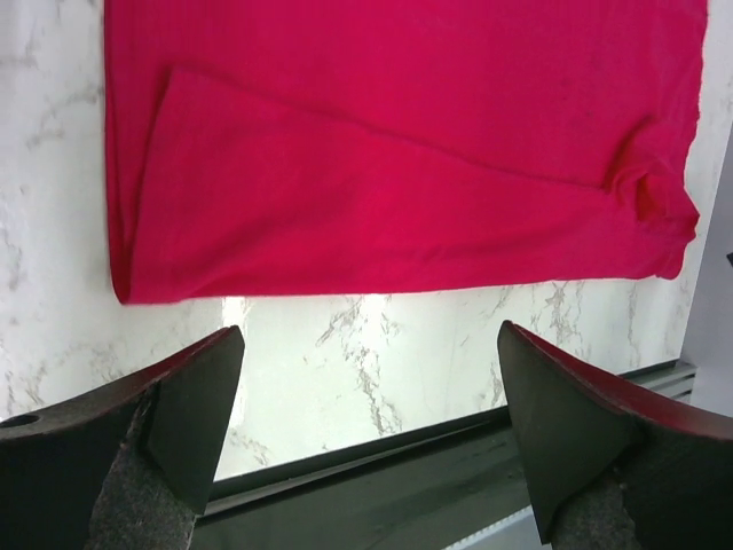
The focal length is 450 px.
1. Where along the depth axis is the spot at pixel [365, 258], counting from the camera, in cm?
~33.2 centimetres.
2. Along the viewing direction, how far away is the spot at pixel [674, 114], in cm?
~53.7 centimetres.
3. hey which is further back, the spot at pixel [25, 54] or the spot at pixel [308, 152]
The spot at pixel [308, 152].
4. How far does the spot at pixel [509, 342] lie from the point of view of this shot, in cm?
~13.7 centimetres.
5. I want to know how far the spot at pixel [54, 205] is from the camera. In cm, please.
~22.3 centimetres.
